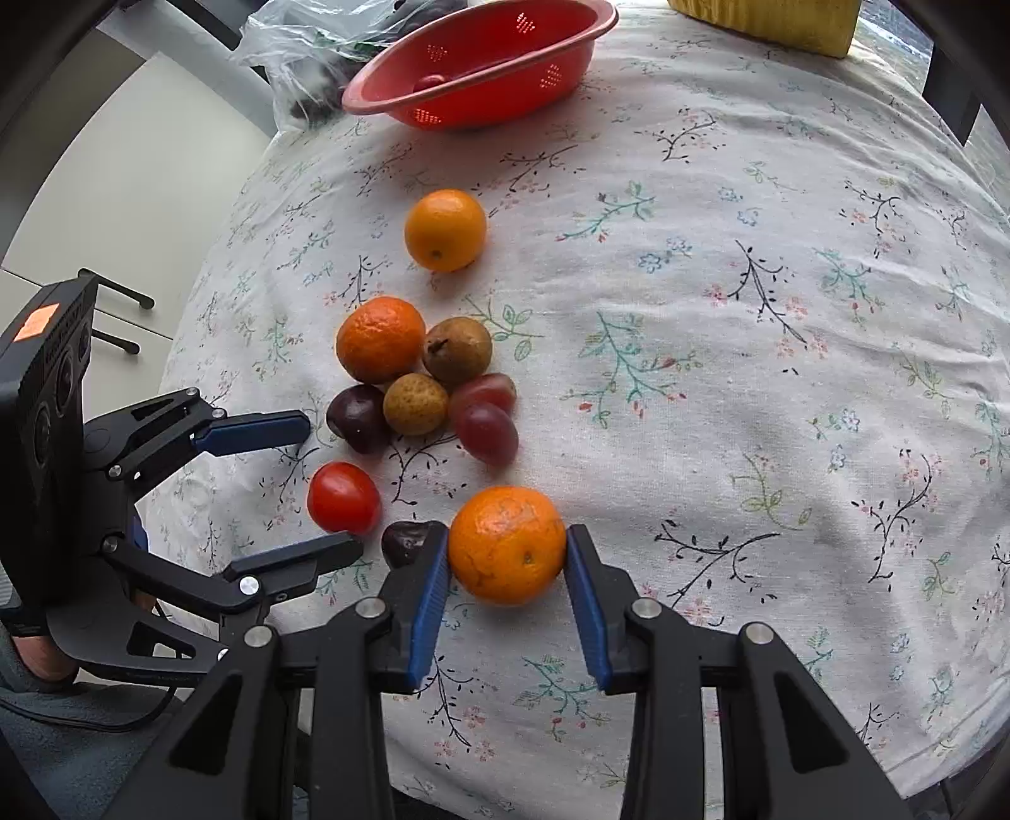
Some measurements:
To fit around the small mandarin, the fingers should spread 3.5 cm.
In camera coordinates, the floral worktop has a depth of 12.8 cm.
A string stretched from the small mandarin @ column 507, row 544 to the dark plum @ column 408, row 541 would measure 4.7 cm.
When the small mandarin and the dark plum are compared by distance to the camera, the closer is the small mandarin.
